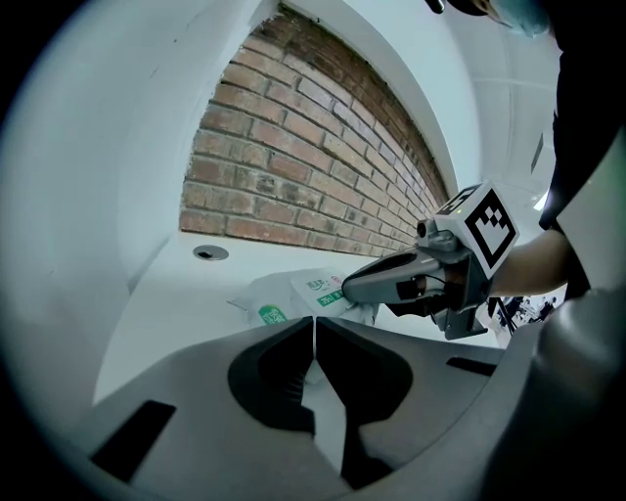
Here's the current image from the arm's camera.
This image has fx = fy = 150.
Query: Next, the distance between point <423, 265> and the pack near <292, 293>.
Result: ~12.5 cm
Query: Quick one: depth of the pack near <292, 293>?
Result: ~13.9 cm
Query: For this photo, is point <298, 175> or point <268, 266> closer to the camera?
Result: point <268, 266>
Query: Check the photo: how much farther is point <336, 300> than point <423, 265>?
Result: ~3.9 cm
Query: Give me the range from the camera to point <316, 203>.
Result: ~43.8 cm
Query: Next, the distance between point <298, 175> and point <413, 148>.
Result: ~66.5 cm
